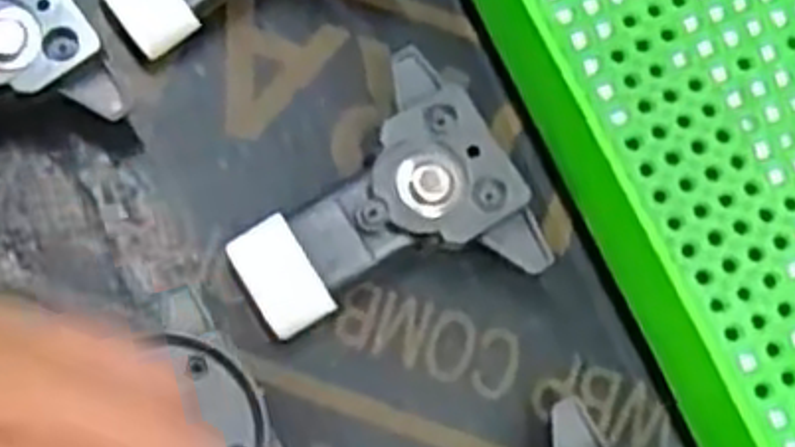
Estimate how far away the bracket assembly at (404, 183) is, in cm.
29.4
